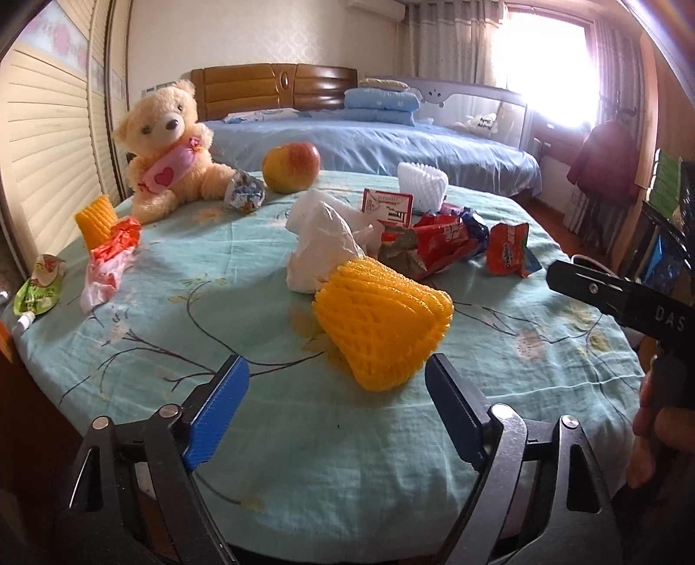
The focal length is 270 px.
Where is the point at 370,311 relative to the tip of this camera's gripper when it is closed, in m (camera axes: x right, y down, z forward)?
(0.018, -0.022, 0.004)

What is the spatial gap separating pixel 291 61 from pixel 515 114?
2.058m

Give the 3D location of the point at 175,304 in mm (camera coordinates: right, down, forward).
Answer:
(-131, 15, 194)

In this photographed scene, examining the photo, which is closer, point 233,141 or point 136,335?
point 136,335

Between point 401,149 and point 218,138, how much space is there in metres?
1.004

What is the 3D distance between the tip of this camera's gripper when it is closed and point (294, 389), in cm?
3.7

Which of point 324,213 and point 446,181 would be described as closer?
point 324,213

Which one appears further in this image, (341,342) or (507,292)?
(507,292)

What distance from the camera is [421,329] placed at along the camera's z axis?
128 millimetres

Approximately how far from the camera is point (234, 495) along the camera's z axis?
0.096m

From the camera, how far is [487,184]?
91.5 centimetres

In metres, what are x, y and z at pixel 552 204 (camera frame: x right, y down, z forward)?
(2.118, -0.789, 1.878)

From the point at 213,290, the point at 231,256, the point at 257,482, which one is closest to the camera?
the point at 257,482

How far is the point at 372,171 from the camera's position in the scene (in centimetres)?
56.7

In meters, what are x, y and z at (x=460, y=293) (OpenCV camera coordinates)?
(0.110, 0.007, 0.217)

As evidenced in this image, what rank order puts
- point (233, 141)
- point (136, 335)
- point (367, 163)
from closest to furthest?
1. point (136, 335)
2. point (367, 163)
3. point (233, 141)

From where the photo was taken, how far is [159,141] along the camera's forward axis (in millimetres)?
274

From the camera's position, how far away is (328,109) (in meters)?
2.350

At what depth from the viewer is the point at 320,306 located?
6.16 inches

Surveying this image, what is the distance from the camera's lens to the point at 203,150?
0.344 m

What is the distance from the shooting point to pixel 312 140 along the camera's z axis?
0.565 m

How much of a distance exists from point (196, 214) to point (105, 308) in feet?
0.661

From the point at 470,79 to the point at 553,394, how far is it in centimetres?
310.8

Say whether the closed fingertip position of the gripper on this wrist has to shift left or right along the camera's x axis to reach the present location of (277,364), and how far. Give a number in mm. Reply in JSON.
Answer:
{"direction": "left", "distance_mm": 35}

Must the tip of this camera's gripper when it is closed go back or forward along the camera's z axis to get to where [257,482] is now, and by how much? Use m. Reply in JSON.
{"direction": "back", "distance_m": 0.027}

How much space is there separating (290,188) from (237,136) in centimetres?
74.8

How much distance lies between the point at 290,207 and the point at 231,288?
0.584 feet
